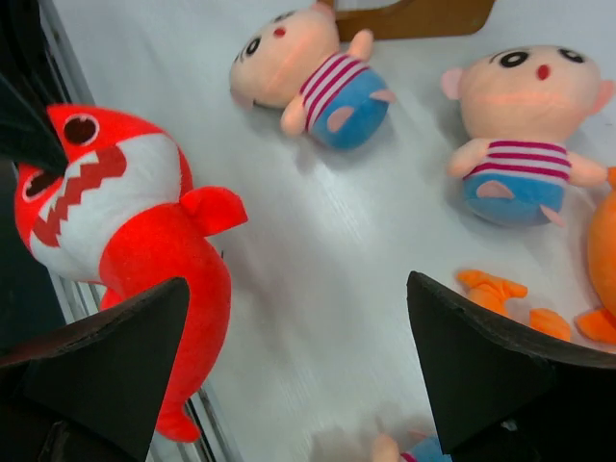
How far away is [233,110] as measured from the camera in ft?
1.498

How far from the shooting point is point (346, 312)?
15.65 inches

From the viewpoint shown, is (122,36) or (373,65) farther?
(122,36)

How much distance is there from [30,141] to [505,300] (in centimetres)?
41.7

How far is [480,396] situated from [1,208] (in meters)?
0.588

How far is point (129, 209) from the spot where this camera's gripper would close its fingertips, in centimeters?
12.4

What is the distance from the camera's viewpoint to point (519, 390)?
6.8 cm

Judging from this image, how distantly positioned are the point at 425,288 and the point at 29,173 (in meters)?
0.263

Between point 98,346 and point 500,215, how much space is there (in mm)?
346

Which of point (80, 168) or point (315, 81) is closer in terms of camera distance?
point (80, 168)

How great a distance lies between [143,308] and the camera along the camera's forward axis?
4.30 inches

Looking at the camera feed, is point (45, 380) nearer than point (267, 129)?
Yes

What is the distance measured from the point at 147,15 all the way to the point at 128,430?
1.808 ft

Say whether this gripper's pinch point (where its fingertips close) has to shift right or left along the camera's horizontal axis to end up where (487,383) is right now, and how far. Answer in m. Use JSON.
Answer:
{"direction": "right", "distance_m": 0.043}

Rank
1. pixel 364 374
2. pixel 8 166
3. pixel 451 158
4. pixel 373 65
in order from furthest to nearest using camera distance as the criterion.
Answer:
pixel 8 166 → pixel 373 65 → pixel 364 374 → pixel 451 158

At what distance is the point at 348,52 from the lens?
38.7cm

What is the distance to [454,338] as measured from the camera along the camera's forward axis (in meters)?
0.099

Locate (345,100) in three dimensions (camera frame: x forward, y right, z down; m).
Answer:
(0.360, 0.033, -0.126)

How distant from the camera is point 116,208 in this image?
0.216 m

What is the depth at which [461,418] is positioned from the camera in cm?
9.6

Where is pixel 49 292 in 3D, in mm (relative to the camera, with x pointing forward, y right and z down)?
(449, -311, 70)

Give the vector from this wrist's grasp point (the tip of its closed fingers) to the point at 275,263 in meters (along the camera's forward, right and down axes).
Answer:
(0.269, -0.032, 0.013)

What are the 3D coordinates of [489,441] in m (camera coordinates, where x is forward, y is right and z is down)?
(0.081, 0.039, 0.045)

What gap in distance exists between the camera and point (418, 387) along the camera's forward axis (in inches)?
14.76

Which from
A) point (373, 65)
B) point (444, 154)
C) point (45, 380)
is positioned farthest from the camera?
point (373, 65)

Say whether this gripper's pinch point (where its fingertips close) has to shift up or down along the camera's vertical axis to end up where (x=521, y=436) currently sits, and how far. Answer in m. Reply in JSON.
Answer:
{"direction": "down", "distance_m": 0.018}

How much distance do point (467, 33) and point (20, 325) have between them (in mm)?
620
